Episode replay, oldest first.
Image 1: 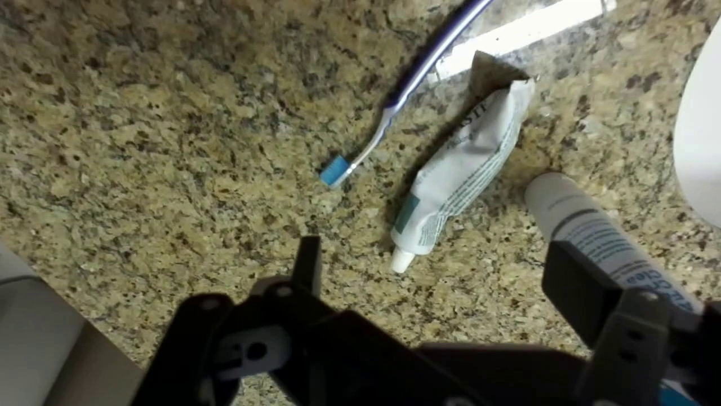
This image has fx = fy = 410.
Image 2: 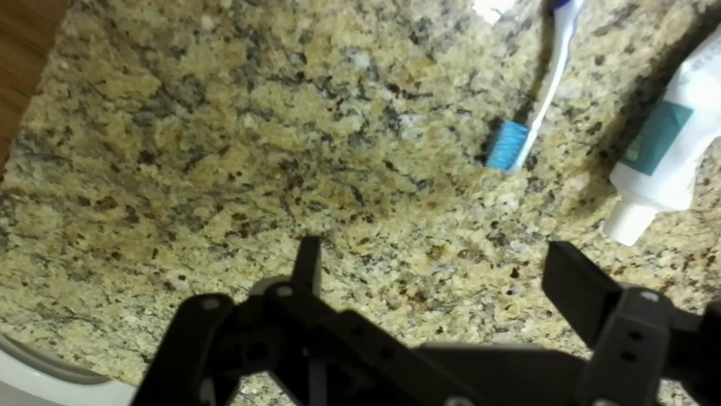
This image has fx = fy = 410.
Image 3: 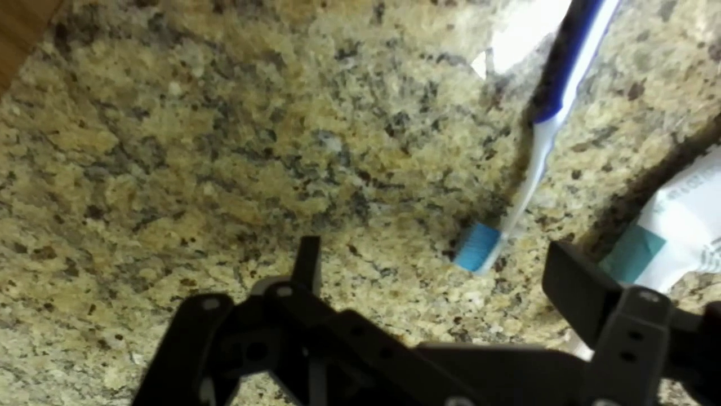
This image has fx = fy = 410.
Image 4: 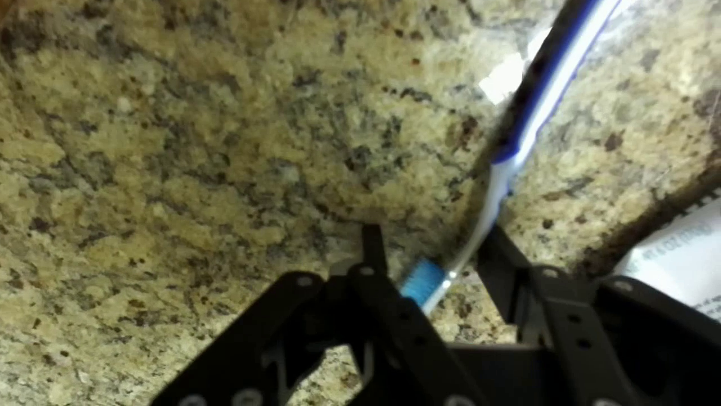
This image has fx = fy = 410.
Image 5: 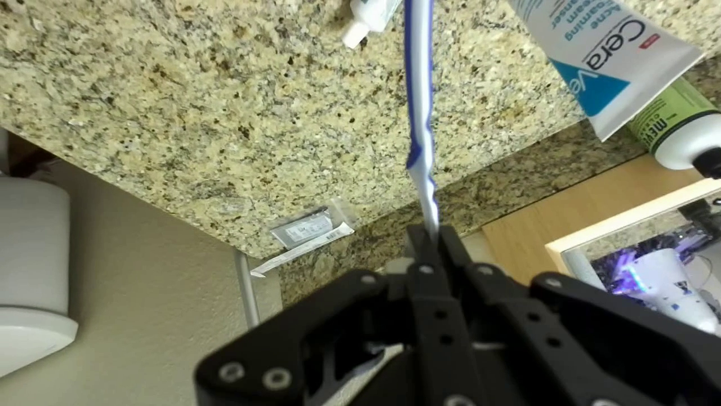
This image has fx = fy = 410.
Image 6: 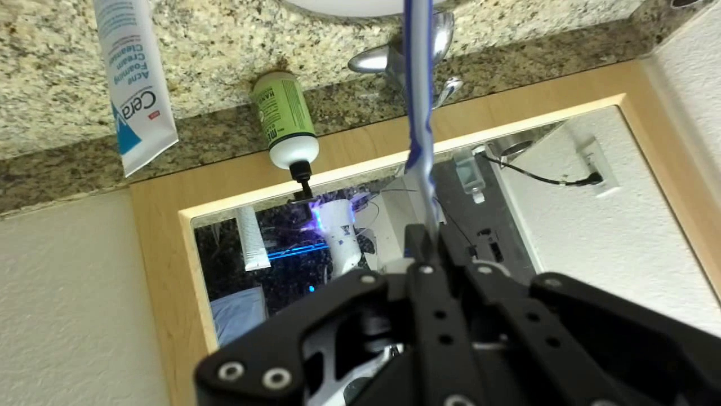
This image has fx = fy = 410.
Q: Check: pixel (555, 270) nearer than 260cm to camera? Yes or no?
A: Yes.
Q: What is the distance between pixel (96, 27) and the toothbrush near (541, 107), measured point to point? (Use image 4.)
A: Around 15.5cm.
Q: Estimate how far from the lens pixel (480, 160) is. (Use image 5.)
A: Around 55.7cm.
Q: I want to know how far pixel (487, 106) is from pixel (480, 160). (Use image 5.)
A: Around 9.6cm.
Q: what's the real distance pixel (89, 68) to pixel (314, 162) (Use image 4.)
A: Around 8.7cm.
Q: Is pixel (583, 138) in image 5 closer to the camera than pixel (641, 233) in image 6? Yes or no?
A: Yes.
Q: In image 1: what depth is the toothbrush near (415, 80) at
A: Around 26.9cm.
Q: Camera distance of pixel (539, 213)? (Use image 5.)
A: Around 50.8cm.
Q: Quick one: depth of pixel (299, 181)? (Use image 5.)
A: Around 51.4cm.
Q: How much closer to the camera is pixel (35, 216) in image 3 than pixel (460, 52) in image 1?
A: 7.5cm.
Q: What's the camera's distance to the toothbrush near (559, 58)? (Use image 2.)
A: Around 17.4cm.
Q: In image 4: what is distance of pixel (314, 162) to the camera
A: Around 16.1cm.
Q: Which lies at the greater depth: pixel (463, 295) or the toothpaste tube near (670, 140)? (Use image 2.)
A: Pixel (463, 295).
